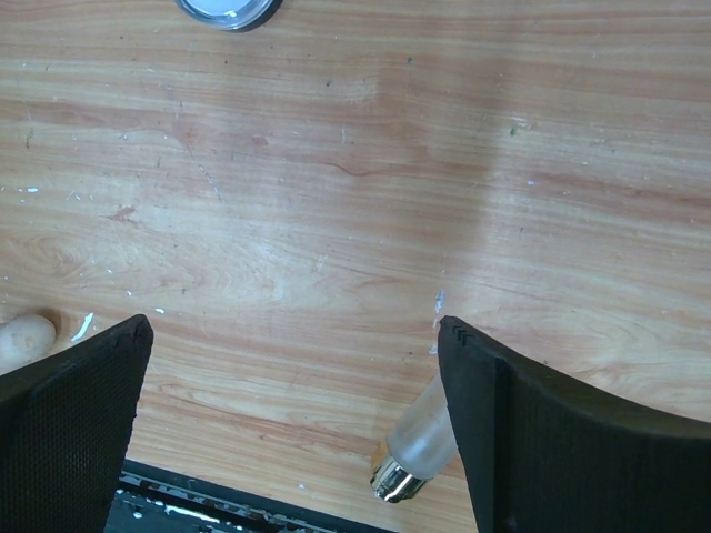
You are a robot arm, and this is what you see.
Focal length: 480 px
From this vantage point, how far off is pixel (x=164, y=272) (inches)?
12.5 in

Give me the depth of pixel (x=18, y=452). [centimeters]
7.7 cm

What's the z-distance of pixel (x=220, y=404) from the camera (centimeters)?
34.0 cm

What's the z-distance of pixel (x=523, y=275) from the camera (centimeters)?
28.0 cm

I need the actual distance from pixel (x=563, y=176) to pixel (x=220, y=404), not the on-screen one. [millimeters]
267 mm

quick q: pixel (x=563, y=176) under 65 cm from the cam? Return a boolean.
True

